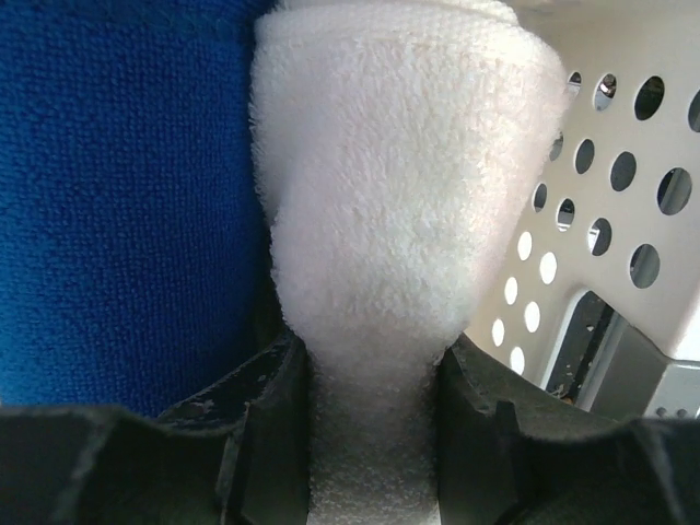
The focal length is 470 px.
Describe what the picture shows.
Two dark gripper fingers squeeze a white terry cloth, with a blue cloth on the left and an off-white perforated container wall on the right.
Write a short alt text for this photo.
A dark gripper pinches a fluffy white cloth beside a blue one, near a pale container with holes.
What's the distance to the blue roll located at x=89, y=186 from the camera position (m)?
Approximately 0.092 m.
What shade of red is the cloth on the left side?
It isn't red; it's blue.
What depth would a depth sensor at the camera report for the white roll located at x=393, y=186 (m)?
Its depth is about 0.090 m.
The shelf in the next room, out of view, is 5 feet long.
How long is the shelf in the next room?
The shelf in the next room is 5 feet long.
